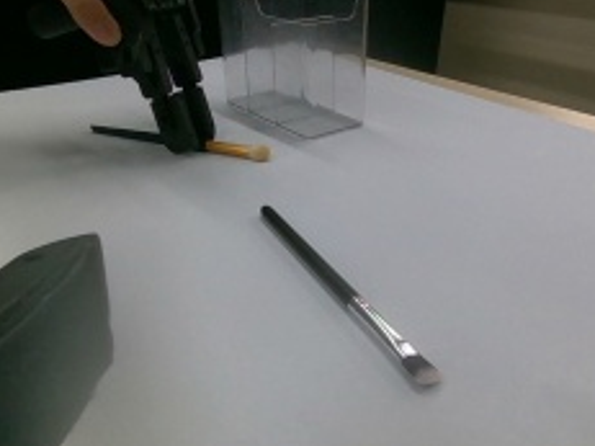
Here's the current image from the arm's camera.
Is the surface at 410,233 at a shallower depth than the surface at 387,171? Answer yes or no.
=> yes
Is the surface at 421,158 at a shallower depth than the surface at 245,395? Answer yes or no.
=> no
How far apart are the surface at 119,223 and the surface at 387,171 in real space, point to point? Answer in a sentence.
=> The surface at 119,223 and the surface at 387,171 sit about 17.0 centimeters from each other.
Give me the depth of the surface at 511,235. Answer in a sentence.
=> Seen from the camera, the surface at 511,235 lies at a depth of 29.0 centimeters.
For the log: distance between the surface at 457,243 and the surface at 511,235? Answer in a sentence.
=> The surface at 457,243 and the surface at 511,235 are 3.1 centimeters apart.
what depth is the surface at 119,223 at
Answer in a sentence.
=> The photo places the surface at 119,223 at a depth of 31.9 centimeters.
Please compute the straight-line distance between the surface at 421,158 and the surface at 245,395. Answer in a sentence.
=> The estimated distance from the surface at 245,395 to the surface at 421,158 is 23.8 centimeters.
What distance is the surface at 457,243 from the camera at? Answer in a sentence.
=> The z-distance from the camera to the surface at 457,243 is 28.5 centimeters.
